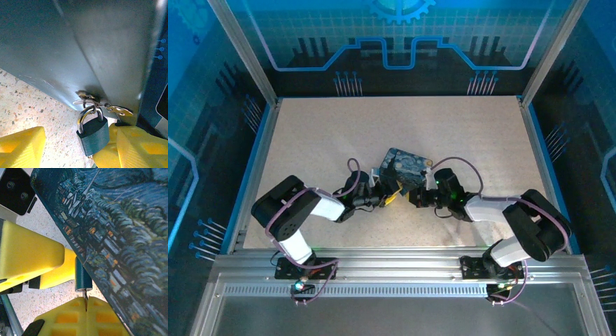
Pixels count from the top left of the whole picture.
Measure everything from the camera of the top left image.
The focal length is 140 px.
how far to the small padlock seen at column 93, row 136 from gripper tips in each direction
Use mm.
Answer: Right 9 millimetres, down 2 millimetres, back 0 millimetres.
